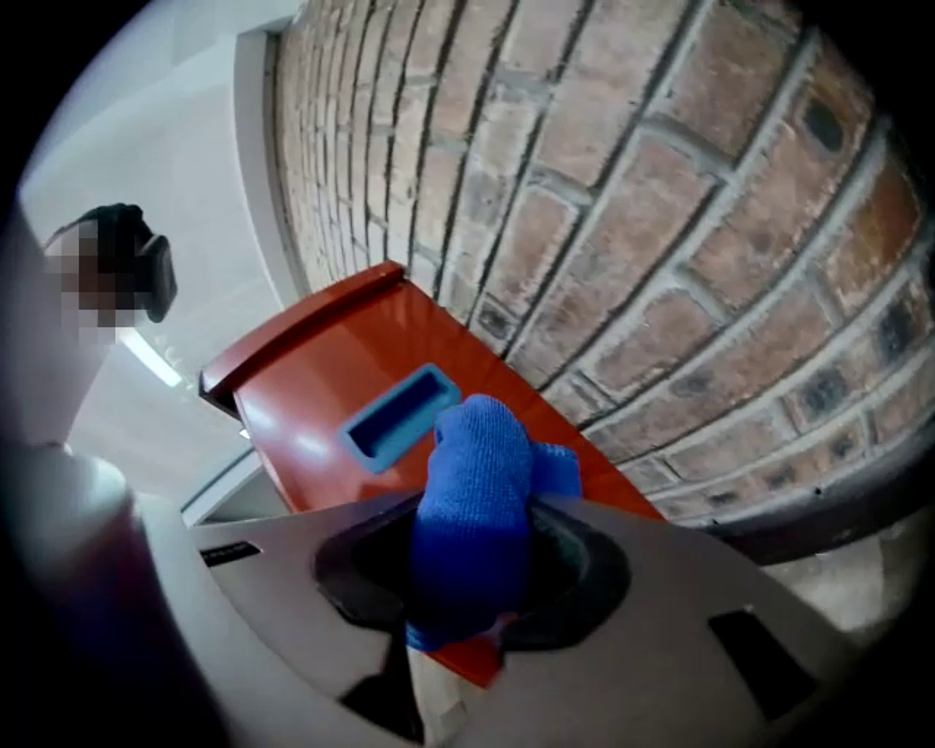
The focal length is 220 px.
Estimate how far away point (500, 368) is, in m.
0.175
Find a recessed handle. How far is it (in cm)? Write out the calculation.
Pixel: (398, 414)
Edge pixels: (353, 458), (445, 374)
Span in the image = sqrt((445 - 353)^2 + (458 - 374)^2) = 125 px
Actual span ≈ 8.0 cm
Distance from the camera = focal length * actual span / span in the image = 220 * 8.0 / 125 = 14.1 cm
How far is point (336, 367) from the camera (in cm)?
14.1
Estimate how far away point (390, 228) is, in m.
0.258
